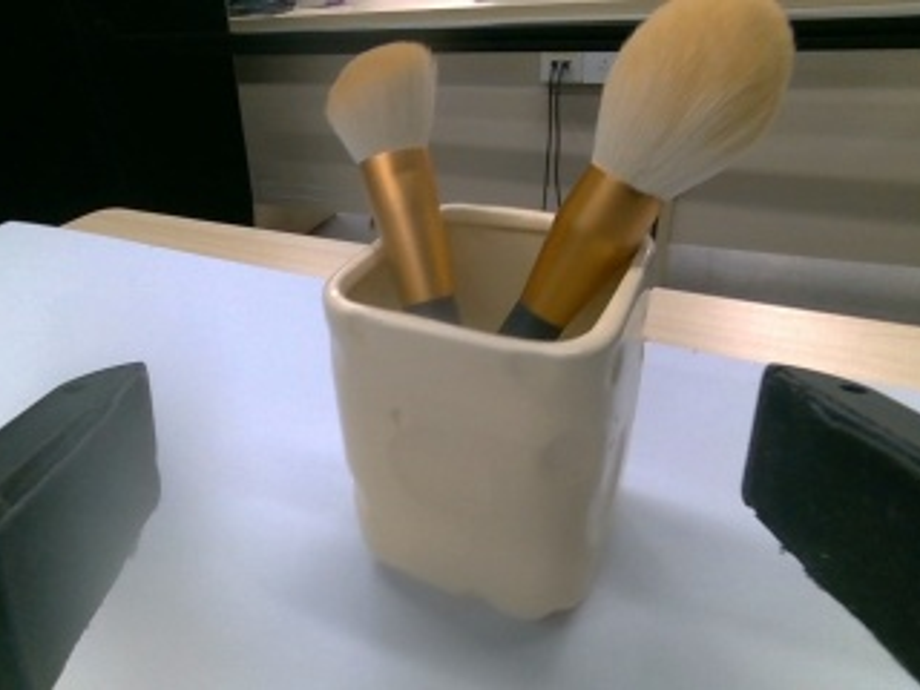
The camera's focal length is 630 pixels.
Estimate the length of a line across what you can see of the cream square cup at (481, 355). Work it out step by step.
Real size ≈ 12.9 cm
Endpoints: (461, 594), (494, 207)
Size in the image = √((494 − 461)² + (594 − 207)²) = 388 px
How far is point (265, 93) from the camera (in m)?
1.618
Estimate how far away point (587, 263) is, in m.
0.179
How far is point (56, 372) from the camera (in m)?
0.353
